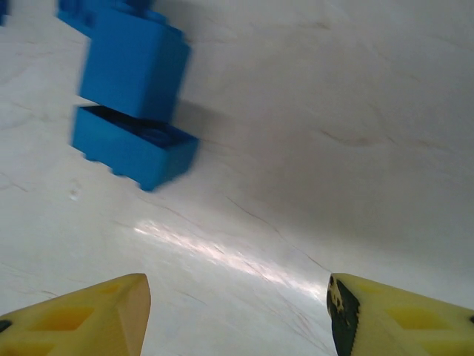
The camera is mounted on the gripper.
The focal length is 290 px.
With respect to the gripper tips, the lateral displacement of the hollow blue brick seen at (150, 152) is 3.6 cm left.
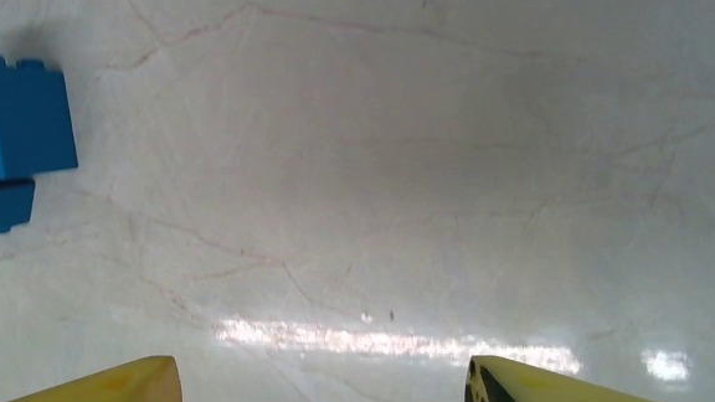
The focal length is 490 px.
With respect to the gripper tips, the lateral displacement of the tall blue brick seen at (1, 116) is 11.0 cm left.
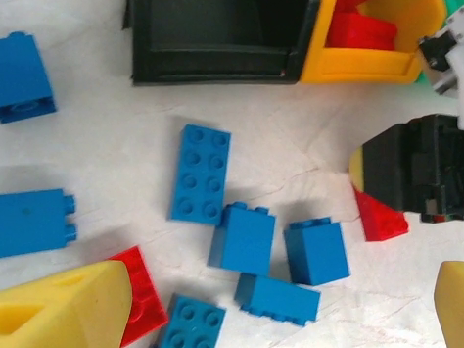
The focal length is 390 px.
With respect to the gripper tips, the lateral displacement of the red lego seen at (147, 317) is 7.6 cm left.
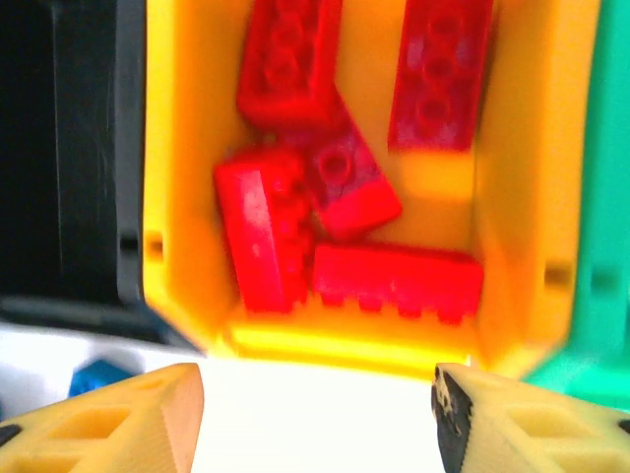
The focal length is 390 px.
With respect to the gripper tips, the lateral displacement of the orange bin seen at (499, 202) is 6.2 cm right.
